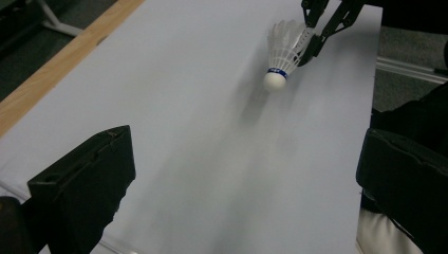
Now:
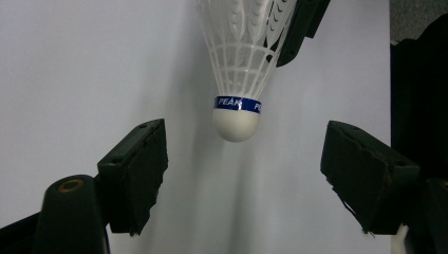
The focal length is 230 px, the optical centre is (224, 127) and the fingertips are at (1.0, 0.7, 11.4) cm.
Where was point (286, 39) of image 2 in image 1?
[304, 53]
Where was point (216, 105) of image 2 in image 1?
[268, 71]
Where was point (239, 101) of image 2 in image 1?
[278, 70]
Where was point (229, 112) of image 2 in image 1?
[273, 73]
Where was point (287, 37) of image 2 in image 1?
[305, 52]
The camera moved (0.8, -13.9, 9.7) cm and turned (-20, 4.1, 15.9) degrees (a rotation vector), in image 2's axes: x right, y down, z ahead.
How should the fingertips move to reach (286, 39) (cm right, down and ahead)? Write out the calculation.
Match in image 1: (304, 53)
Lens distortion: small
Without the rotation = (304, 53) rotated by (20, -4.1, -15.9) degrees = (261, -70)
Shift in y = -70 − 39 = -109 px
Pixels from centre = -70 − 127 = -197 px
Depth = (focal length × move down − pixels from centre × move ahead) ÷ shift = (230 × (-13.9) − (-197) × 9.7) ÷ (-109) = (-3197 − (-1910.9)) ÷ (-109) = -1286.1 ÷ (-109) = 11.8 cm
Right of the camera = (x − centre x) × depth ÷ focal length = (286 − 224) × 11.8 ÷ 230 = 3.2 cm
Down from the camera = (y − centre y) × depth ÷ focal length = (39 − 127) × 11.8 ÷ 230 = -4.5 cm
From the fingertips = (right, down, depth) − fingertips = (3.2, -4.5, 11.8) − (1.0, 0.7, 11.4) = (2.2, -5.2, 0.4) cm
Between the fingers? no
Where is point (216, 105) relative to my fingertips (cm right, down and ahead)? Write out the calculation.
Match in image 1: (268, 71)
Lens distortion: small
Without the rotation = (268, 71) rotated by (20, -4.1, -15.9) degrees = (225, -34)
Shift in y = -34 − 105 = -139 px
Pixels from centre = -34 − 127 = -161 px
Depth = (focal length × move down − pixels from centre × move ahead) ÷ shift = (230 × (-13.9) − (-161) × 9.7) ÷ (-139) = (-3197 − (-1561.7)) ÷ (-139) = -1635.3 ÷ (-139) = 11.8 cm
Right of the camera = (x − centre x) × depth ÷ focal length = (216 − 224) × 11.8 ÷ 230 = -0.4 cm
Down from the camera = (y − centre y) × depth ÷ focal length = (105 − 127) × 11.8 ÷ 230 = -1.1 cm
From the fingertips = (right, down, depth) − fingertips = (-0.4, -1.1, 11.8) − (1.0, 0.7, 11.4) = (-1.4, -1.8, 0.4) cm
Between the fingers? maybe
